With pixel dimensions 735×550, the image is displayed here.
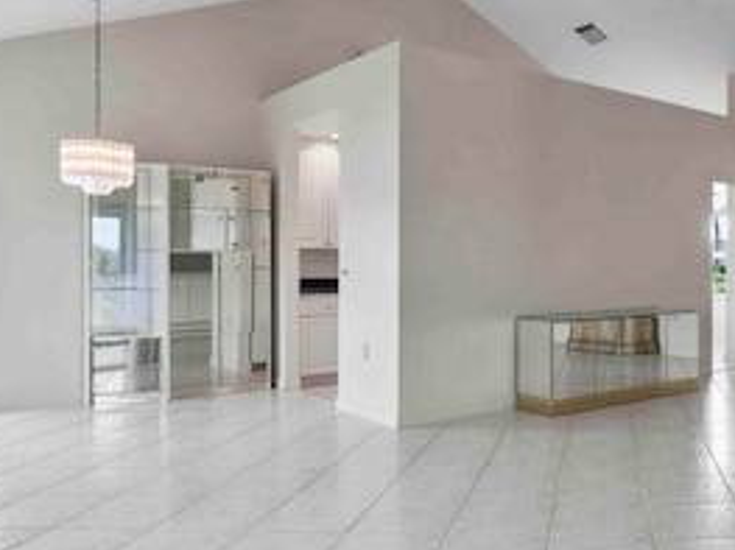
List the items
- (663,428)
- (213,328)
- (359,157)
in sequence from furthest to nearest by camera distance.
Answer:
(213,328)
(359,157)
(663,428)

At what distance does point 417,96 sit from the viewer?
616cm

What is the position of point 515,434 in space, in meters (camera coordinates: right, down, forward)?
(1.01, 1.08, 5.60)

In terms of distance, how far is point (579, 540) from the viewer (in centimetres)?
341

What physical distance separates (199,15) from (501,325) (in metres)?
4.02

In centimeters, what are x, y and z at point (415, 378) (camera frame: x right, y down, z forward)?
(37, 74, 609)

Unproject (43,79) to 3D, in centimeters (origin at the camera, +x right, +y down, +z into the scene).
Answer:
(-249, -157, 754)

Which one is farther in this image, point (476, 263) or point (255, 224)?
point (255, 224)

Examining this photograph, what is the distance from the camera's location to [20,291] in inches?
294

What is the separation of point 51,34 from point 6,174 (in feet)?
3.88

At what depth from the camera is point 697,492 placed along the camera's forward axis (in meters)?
3.97

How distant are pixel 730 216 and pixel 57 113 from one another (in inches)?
256

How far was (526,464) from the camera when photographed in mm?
4745

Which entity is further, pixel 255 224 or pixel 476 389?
pixel 255 224

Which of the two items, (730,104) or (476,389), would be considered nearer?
(476,389)

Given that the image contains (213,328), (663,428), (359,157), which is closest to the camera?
(663,428)

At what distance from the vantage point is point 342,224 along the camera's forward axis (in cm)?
684

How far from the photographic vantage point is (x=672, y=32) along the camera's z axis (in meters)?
8.25

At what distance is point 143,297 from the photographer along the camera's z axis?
25.6 ft

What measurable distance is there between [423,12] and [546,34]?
137cm

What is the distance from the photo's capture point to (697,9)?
7687mm

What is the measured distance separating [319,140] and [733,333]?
4.87 meters

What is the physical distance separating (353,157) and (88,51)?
2507 mm
